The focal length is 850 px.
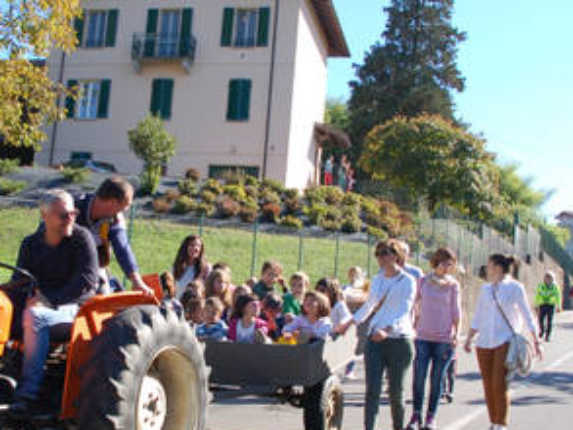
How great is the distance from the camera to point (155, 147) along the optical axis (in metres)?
32.4

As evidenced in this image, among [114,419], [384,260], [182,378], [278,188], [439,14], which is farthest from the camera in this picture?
[439,14]

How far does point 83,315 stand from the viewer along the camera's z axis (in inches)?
210

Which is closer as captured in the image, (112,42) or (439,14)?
(112,42)

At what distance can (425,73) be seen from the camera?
56059 mm

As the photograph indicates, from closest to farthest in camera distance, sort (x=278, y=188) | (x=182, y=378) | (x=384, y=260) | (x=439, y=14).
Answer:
1. (x=182, y=378)
2. (x=384, y=260)
3. (x=278, y=188)
4. (x=439, y=14)

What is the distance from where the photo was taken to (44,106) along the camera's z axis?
25.9m

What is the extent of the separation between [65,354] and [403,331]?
353 centimetres

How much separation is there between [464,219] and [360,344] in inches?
783

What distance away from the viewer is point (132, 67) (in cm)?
3993

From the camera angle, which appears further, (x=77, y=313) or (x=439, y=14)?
(x=439, y=14)

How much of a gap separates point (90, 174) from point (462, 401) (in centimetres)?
2269

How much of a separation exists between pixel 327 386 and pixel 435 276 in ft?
6.85

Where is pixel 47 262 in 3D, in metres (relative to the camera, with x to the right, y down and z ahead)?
(-1.57, 0.31, 5.45)

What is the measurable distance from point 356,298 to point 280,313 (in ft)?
11.7

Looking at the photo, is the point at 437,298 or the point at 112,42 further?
the point at 112,42

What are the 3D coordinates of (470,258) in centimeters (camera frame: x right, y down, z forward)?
(650, 159, 3114)

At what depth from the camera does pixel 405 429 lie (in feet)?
30.0

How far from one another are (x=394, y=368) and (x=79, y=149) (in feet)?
111

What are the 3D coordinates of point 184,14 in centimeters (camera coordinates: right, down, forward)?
(-478, -936, 3972)

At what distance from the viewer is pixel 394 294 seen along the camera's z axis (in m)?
7.85

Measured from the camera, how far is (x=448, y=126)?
107ft

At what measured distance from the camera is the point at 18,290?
525cm
